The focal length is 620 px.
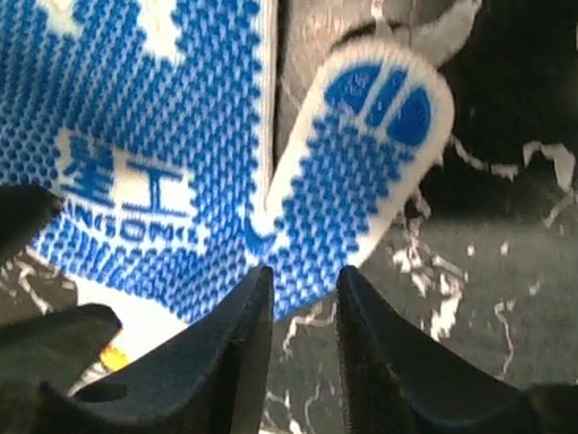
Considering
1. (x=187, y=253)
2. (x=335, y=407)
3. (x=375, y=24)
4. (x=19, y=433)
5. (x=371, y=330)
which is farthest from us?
(x=335, y=407)

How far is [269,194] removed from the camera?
0.16m

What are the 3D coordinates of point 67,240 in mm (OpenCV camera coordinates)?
(-70, 7, 199)

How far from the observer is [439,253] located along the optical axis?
0.508 feet

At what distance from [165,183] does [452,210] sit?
0.08 m

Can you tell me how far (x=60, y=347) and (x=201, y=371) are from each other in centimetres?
7.5

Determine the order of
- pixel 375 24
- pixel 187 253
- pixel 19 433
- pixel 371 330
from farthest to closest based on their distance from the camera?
pixel 187 253
pixel 375 24
pixel 371 330
pixel 19 433

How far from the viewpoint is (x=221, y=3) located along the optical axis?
0.413 ft

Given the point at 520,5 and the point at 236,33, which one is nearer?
the point at 520,5

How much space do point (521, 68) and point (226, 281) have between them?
0.338 feet

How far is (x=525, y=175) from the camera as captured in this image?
0.13 m

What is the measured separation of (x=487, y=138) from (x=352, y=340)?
0.05 meters

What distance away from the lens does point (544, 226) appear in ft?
0.45

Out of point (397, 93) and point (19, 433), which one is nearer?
point (19, 433)

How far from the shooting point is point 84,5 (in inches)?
5.51

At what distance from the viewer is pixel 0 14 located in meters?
0.15

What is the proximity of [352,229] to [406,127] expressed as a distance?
0.111 ft

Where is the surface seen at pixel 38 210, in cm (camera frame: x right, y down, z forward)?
(-7.2, -0.2, 18.0)

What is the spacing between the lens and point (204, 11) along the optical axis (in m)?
0.13

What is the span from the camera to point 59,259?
0.21 metres

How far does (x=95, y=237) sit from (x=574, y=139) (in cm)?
13.8

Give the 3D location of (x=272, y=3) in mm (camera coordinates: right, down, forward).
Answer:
(-3, -42, 121)

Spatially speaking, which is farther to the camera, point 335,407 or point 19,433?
point 335,407
